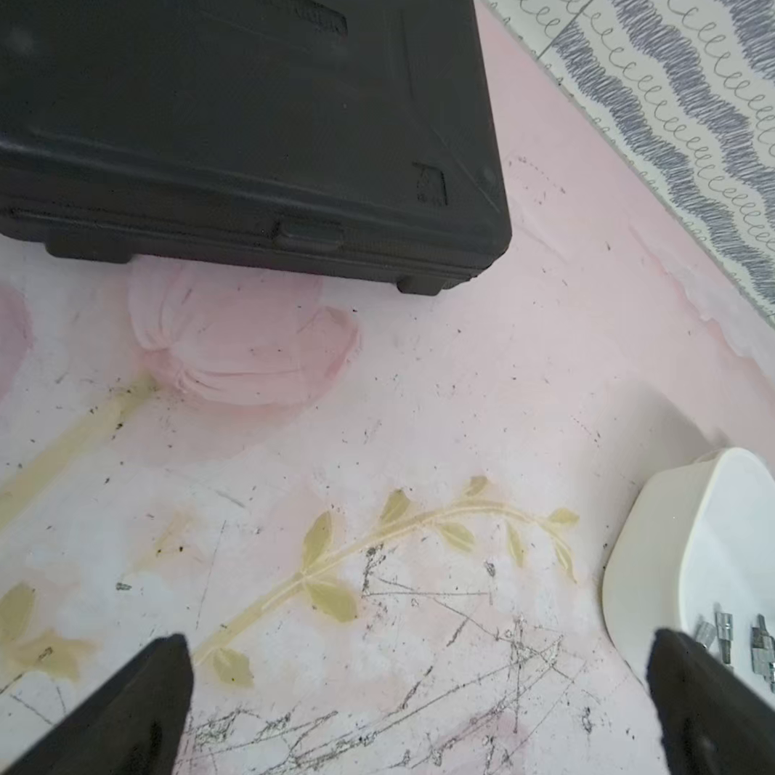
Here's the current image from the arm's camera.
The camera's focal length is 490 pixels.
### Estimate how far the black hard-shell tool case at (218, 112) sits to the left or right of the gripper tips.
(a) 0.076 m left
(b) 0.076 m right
a

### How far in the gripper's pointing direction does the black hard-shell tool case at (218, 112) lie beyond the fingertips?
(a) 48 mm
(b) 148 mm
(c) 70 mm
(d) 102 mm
b

